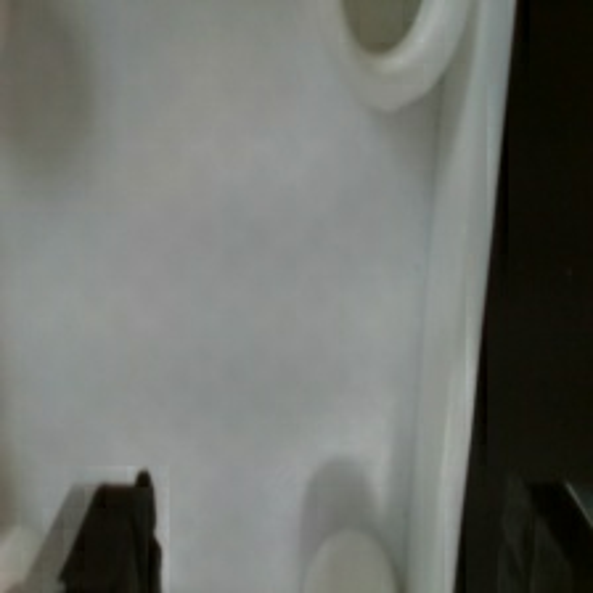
Operator: How distant is point column 491, row 385 from point column 43, row 287? [cm] A rough figure will do.
Robot: 15 cm
Operator: Of the two, point column 491, row 385 and the round corner socket at column 398, row 41, which one is farther back?
Robot: point column 491, row 385
Operator: Tell me the distance from the viewpoint to point column 485, row 393. [cm] A rough figure will do.
Robot: 14 cm
Operator: Need the closer of point column 496, row 109 and point column 228, row 528 to the camera.
Robot: point column 496, row 109
Operator: For this image, determine the depth of point column 43, row 287. [cm] A rough figure will do.
Robot: 13 cm
Operator: Point column 17, row 329 is how far from the camera? [cm] A rough figure will do.
Robot: 14 cm
